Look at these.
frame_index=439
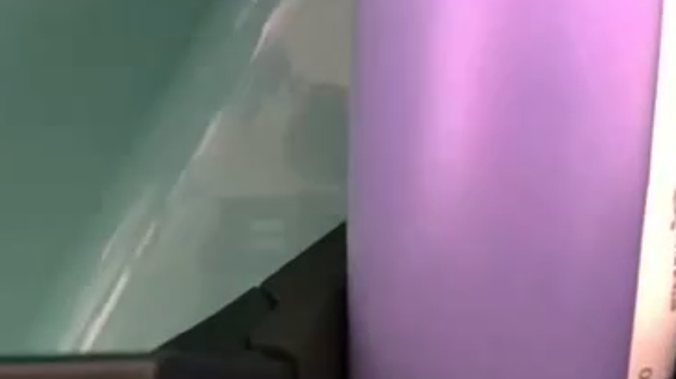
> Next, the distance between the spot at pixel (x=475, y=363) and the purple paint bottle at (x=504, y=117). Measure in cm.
2.8
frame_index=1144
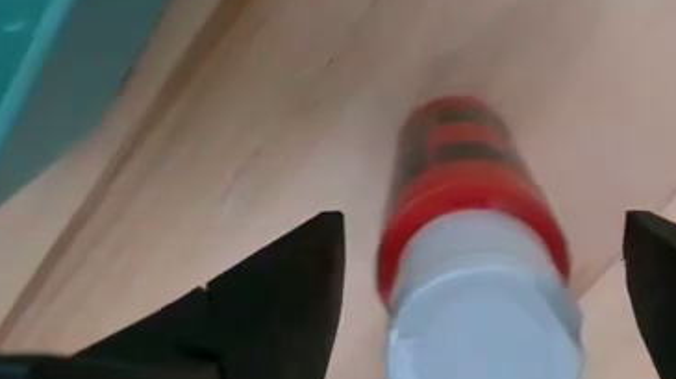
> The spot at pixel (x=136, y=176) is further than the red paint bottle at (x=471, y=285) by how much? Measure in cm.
10.8
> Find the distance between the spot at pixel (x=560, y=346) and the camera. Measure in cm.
7.7
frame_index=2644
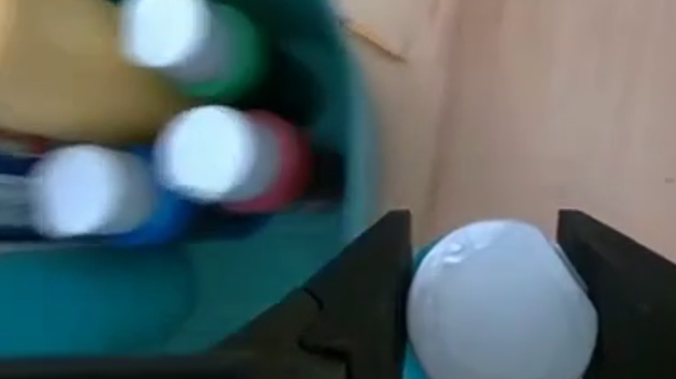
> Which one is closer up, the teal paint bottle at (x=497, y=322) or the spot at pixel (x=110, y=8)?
teal paint bottle at (x=497, y=322)
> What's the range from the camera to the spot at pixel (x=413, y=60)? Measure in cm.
26.5
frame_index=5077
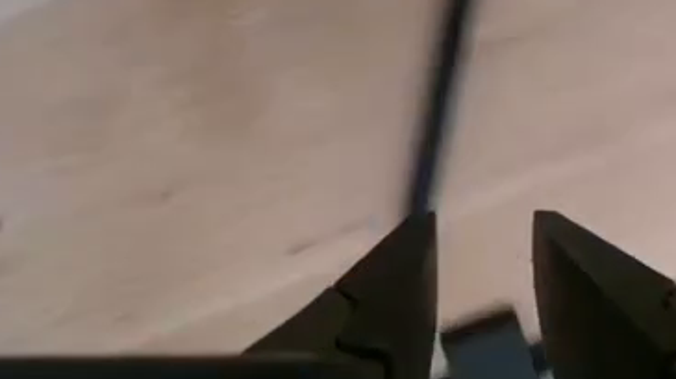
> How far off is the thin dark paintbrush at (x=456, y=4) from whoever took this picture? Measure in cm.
13.5
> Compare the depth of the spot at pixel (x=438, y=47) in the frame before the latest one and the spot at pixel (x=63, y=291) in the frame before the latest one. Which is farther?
spot at pixel (x=438, y=47) in the frame before the latest one
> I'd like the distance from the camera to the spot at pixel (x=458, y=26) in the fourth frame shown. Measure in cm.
13.8
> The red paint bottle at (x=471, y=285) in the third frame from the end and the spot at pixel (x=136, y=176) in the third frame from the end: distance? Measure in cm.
13.3
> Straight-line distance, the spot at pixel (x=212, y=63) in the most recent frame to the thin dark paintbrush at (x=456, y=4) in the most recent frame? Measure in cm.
5.9
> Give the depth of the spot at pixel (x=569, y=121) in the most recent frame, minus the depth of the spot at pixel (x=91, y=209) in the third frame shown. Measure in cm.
-3.5
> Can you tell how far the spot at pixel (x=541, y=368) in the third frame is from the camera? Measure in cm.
8.4
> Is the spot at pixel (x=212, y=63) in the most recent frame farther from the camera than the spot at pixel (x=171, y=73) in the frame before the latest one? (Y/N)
N
